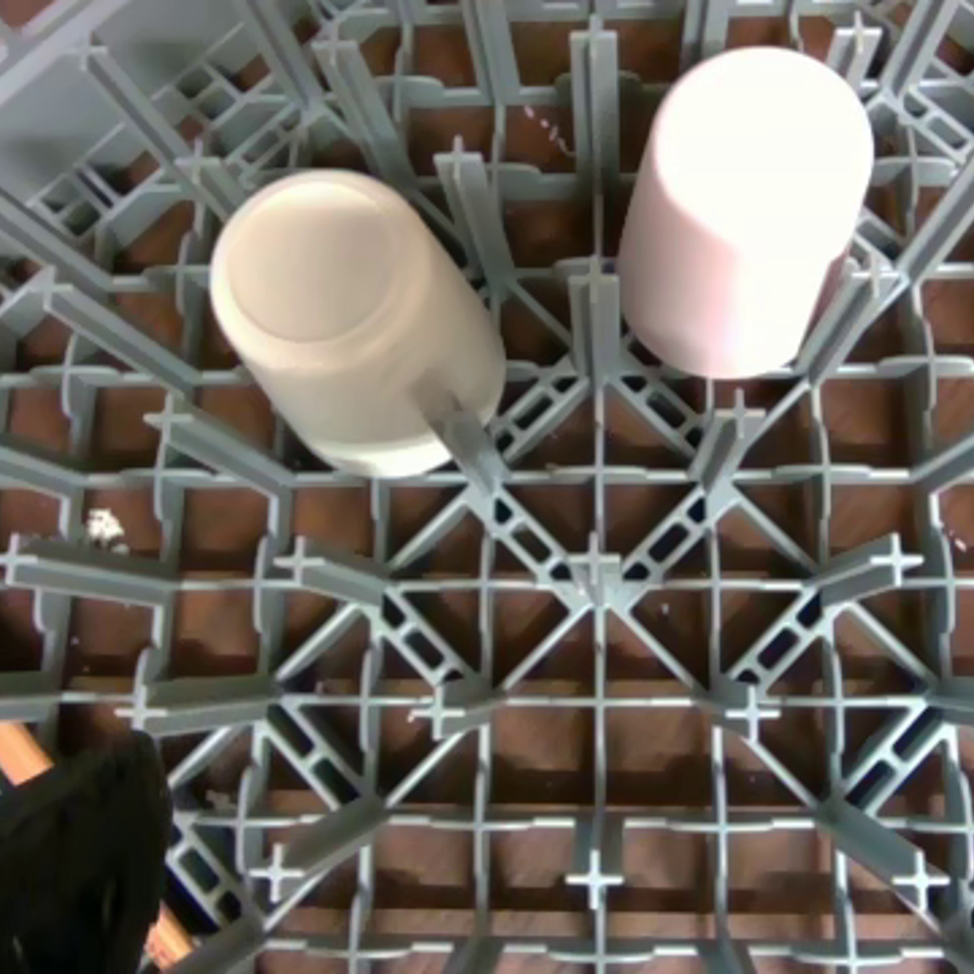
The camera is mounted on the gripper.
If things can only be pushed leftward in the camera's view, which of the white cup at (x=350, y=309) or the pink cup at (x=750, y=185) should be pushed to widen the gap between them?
the white cup

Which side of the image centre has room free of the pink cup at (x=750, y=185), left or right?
left

